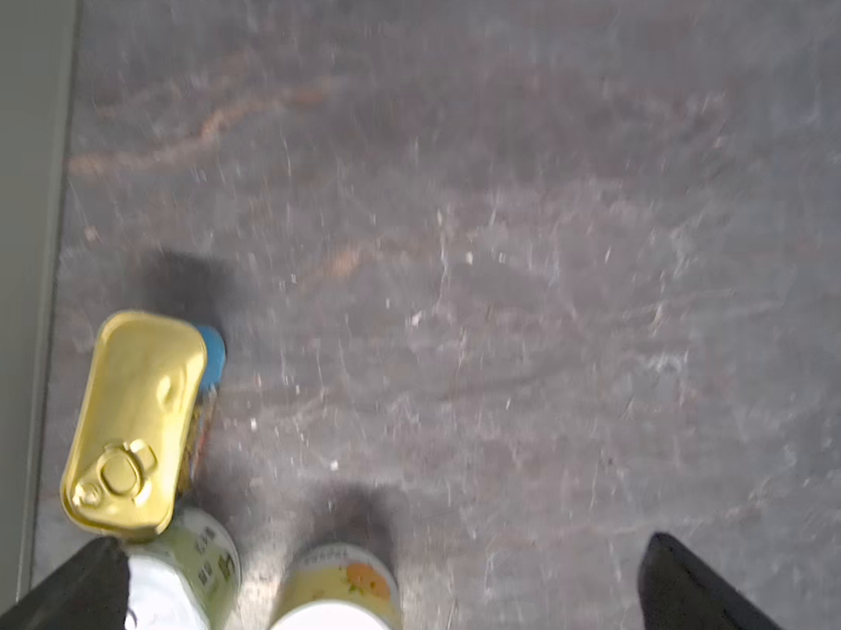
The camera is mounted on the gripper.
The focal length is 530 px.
Give me the range from the camera to the gold tin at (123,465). In inches, please.
It's about 10 inches away.
sideways move needed to align with the gold tin, in inches?
For the gold tin: 5 inches to the left.
